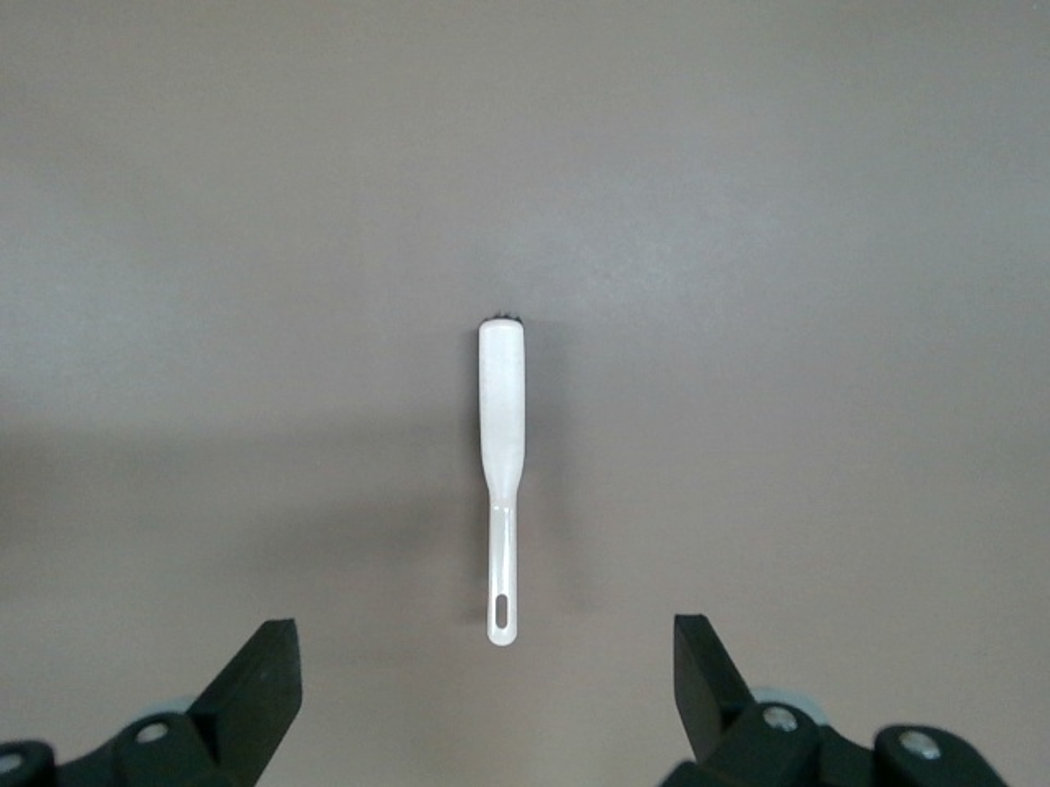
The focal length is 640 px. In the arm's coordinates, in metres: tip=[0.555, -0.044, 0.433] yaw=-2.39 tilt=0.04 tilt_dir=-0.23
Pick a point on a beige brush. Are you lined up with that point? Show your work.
Beige brush: pixel (502, 458)
Going straight down, the gripper lands at: (521, 424)
Error right in the image ≈ -0.017 m
Error up in the image ≈ -0.028 m
Image right, in the arm's axes = (cos(yaw), sin(yaw)) = (cos(-2.39), sin(-2.39)) = (-0.731, -0.683)
Image up, in the arm's axes = (-sin(yaw), cos(yaw)) = (0.683, -0.731)
Move = error right · image right + error up · image up = -0.017 · (-0.731, -0.683) + (-0.028) · (0.683, -0.731) = (-0.007, 0.032) m
New position = tip + move = (0.555, -0.044) + (-0.007, 0.032) = (0.548, -0.012) m
Distance to move = √((-0.007)² + 0.032²) = 0.033 m
Lined up (within 0.02 m)? 0.033 ≥ 0.02, so no
